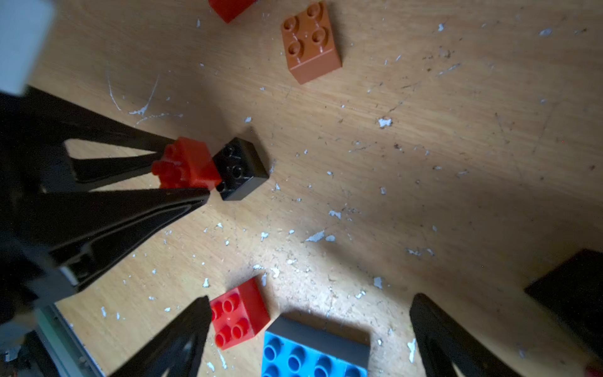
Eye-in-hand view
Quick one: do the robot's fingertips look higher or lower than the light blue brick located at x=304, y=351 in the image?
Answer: Higher.
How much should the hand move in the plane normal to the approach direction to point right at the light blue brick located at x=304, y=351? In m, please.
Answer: 0.001 metres to the left; 0.048 metres down.
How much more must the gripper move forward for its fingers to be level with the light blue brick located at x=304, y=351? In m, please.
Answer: 0.008 metres.
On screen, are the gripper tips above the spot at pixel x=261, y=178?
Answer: No.
